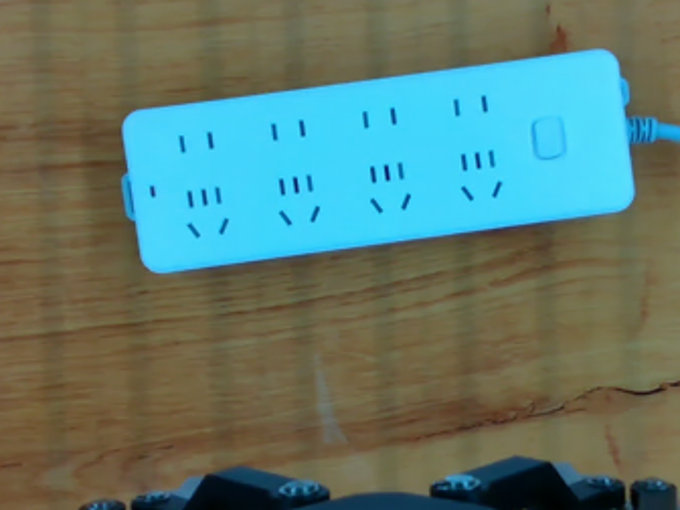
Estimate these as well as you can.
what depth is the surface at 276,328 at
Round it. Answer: 0.44 m
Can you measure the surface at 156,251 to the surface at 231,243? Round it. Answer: 0.03 m
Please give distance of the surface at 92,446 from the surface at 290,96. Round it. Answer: 0.19 m
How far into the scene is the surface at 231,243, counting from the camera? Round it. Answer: 0.41 m
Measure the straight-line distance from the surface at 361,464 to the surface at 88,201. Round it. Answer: 0.18 m
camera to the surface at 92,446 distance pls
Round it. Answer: 0.44 m
